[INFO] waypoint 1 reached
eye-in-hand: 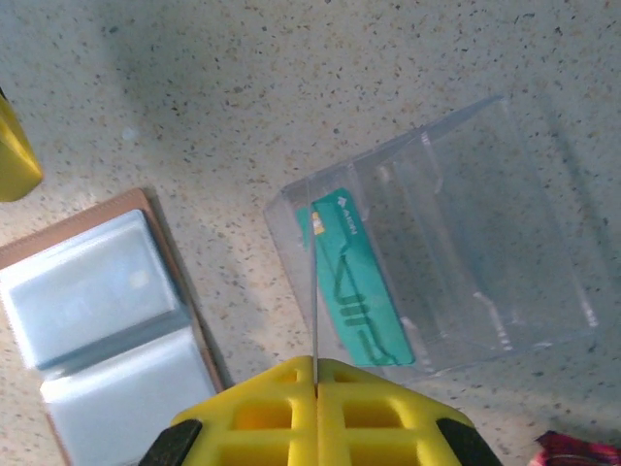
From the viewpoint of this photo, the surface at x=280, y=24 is 22.1 cm away.
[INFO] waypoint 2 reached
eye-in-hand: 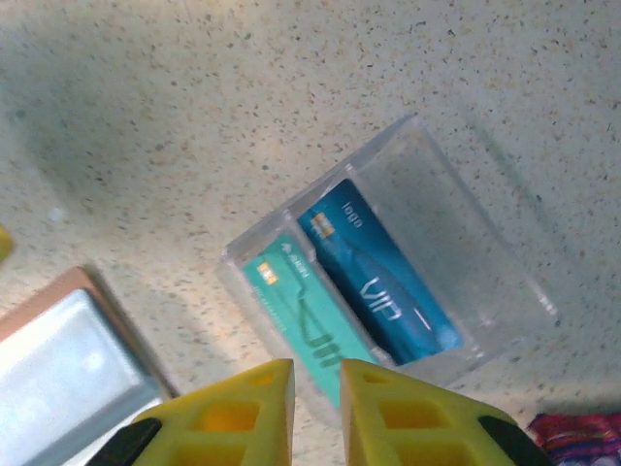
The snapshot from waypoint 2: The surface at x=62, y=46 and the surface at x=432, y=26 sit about 22.1 cm from each other.
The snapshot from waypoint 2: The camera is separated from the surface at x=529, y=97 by 22.1 cm.
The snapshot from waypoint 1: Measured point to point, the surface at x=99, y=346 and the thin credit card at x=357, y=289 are 15.1 cm apart.
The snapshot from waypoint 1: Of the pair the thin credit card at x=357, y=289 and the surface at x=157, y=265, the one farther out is the surface at x=157, y=265.
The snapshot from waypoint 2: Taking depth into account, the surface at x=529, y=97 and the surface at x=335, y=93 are 11.4 cm apart.
